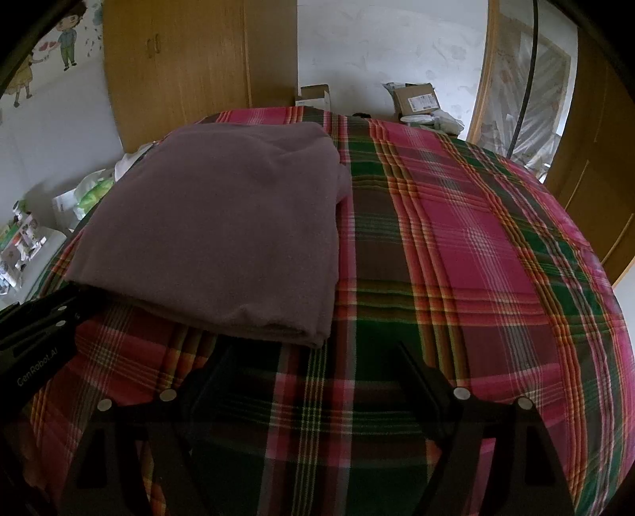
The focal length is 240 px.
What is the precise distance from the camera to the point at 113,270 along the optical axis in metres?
0.108

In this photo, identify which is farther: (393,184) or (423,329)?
(393,184)

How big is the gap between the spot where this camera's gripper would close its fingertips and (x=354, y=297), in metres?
0.036

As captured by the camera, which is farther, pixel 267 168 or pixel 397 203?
pixel 397 203

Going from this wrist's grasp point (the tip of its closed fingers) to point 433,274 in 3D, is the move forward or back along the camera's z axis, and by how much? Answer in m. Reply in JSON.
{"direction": "forward", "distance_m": 0.025}

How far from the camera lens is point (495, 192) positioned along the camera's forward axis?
0.242 meters

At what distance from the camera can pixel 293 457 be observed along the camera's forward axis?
0.287ft

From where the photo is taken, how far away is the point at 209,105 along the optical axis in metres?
0.670

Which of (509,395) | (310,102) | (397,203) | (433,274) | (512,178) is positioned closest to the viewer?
(509,395)

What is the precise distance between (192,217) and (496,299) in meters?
0.212

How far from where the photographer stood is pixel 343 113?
1.084m

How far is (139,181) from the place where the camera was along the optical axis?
0.147 meters

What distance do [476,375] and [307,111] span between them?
435 mm

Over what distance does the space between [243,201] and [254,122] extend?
0.309 m

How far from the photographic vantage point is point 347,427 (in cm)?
9.7

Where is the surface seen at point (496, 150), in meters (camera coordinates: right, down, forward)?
(1.226, -0.858, 1.131)

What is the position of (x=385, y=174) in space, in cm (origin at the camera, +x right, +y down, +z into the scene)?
(7.7, -11.3, 24.0)

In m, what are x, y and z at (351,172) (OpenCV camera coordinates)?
(0.038, -0.110, 0.238)

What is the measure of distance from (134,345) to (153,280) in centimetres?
5.0

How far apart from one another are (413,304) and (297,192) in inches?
3.92

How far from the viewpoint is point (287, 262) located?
11.7 centimetres

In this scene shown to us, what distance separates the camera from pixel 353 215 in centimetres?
19.2

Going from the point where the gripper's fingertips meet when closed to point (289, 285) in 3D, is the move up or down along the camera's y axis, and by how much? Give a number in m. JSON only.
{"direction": "up", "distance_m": 0.033}

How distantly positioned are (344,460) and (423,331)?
0.082m

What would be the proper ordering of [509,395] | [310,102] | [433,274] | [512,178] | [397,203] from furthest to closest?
[310,102], [512,178], [397,203], [433,274], [509,395]

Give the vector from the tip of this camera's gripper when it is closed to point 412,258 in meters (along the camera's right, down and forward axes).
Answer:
(0.068, -0.050, 0.034)

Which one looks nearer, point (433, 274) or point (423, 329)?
point (423, 329)
